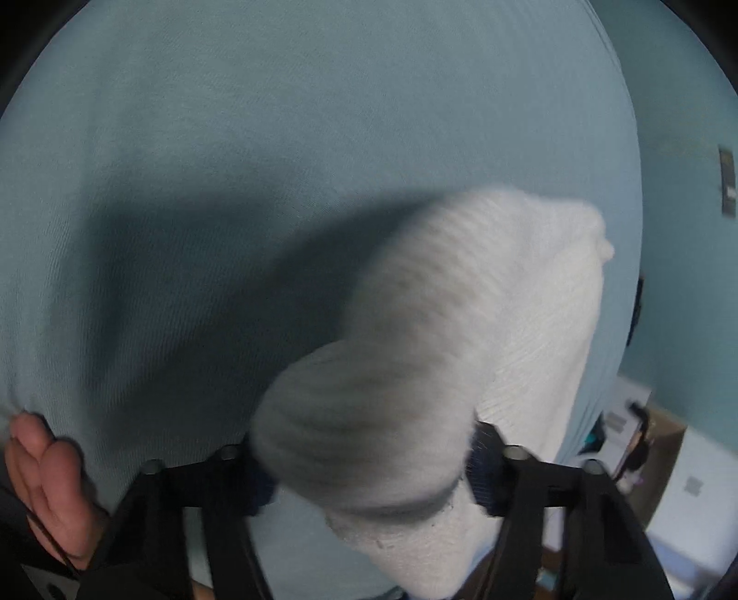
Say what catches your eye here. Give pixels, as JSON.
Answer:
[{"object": "white sock", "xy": [460, 331]}, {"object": "pale sheet", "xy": [231, 139]}]

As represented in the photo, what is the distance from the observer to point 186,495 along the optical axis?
0.057 metres

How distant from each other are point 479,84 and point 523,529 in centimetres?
14.3

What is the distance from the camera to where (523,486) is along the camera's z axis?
0.199 ft

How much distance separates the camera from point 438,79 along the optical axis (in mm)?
70

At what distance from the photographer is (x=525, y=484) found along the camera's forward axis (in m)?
0.062

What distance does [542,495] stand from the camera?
0.056m

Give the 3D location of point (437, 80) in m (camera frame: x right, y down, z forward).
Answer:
(0.021, -0.081, 0.070)

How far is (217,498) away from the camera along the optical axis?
2.24 inches

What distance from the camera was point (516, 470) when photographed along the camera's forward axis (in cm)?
6.9

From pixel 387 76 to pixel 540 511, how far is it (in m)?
0.127

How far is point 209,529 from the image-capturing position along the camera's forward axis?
46 millimetres

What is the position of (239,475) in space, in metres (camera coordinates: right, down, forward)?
(-0.041, 0.047, 0.070)
